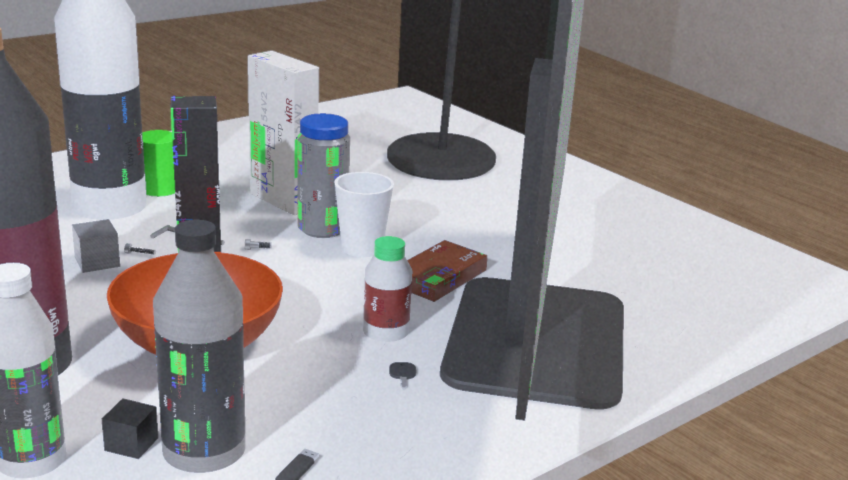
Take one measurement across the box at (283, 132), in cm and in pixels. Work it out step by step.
Actual size: about 18.8 cm
Edge pixels: (283, 55), (283, 209)
Apparent size = 209 - 55 = 154 px
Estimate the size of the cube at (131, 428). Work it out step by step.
Actual size: about 4.8 cm
Edge pixels: (101, 421), (158, 435)
Apparent size = sqrt((158 - 101)^2 + (435 - 421)^2) = 59 px
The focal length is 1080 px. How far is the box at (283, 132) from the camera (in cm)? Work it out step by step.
Depth = focal length * actual size / apparent size = 1080 * 18.8 / 154 = 131.8 cm
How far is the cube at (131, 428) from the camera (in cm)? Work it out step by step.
Depth = focal length * actual size / apparent size = 1080 * 4.8 / 59 = 87.9 cm
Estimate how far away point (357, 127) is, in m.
1.631
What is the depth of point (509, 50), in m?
2.879
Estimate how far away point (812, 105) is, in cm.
452.6
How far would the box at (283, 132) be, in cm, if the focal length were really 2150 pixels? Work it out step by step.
Depth = focal length * actual size / apparent size = 2150 * 18.8 / 154 = 262.5 cm
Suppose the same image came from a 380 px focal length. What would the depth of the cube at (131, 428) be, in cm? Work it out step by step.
Depth = focal length * actual size / apparent size = 380 * 4.8 / 59 = 30.9 cm
